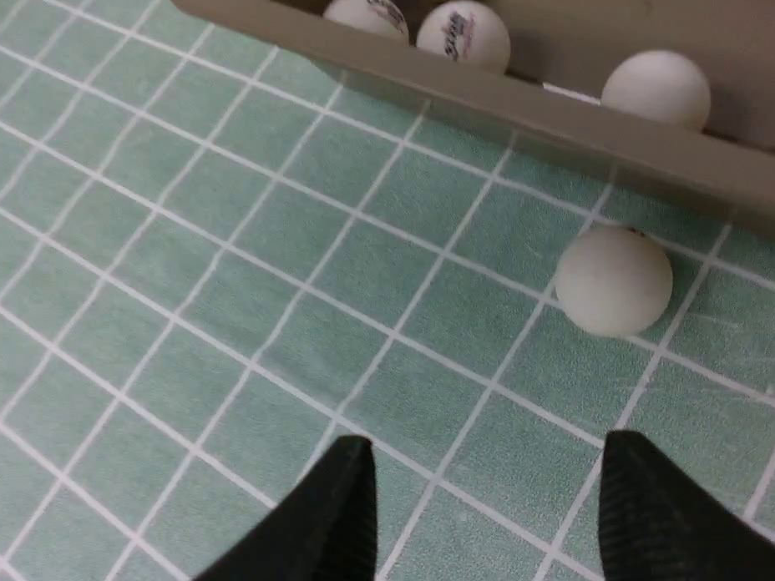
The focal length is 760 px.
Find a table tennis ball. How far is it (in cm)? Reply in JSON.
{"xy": [656, 89], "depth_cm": 22.1}
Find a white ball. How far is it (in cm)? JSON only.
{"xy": [612, 275], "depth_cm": 21.7}
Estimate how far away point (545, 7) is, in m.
0.258
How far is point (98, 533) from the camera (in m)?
0.247
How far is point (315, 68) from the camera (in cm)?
28.0
